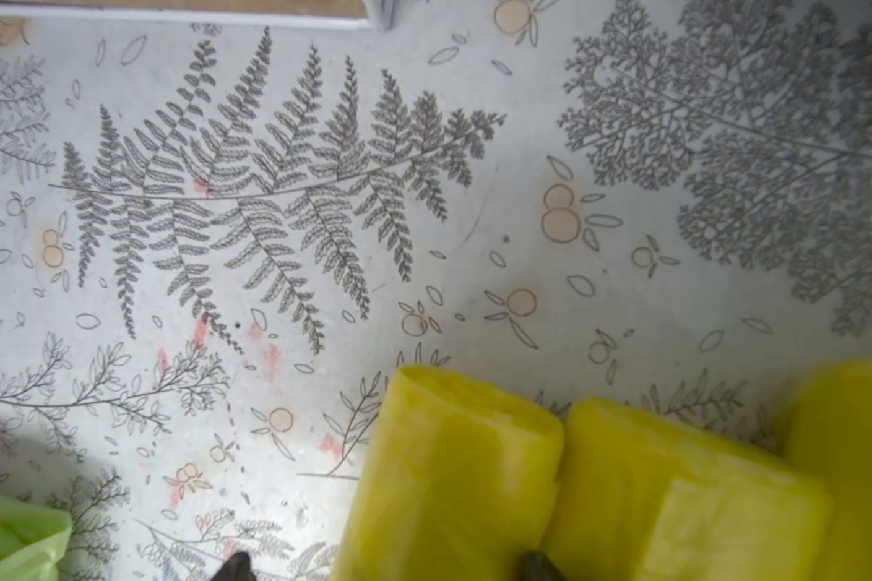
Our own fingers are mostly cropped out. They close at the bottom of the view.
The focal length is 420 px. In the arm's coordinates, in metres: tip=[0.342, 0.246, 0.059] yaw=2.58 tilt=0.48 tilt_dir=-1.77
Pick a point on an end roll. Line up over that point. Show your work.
End roll: pixel (442, 481)
Spot straight below the gripper: (389, 574)
Gap right in the picture ≈ 0.012 m
Gap up in the picture ≈ 0.023 m
Picture right, in the arm's axes = (cos(yaw), sin(yaw)) = (cos(2.58), sin(2.58)) = (-0.846, 0.533)
Picture up, in the arm's axes = (-sin(yaw), cos(yaw)) = (-0.533, -0.846)
Move = gap right × picture right + gap up × picture up = 0.012 × (-0.846, 0.533) + 0.023 × (-0.533, -0.846) = (-0.022, -0.013) m
Target = tip + move = (0.342, 0.246) + (-0.022, -0.013) = (0.320, 0.233) m
Length of the move = √((-0.022)² + (-0.013)²) = 0.026 m
Lined up already (within 0.02 m)? 0.026 ≥ 0.02, so no
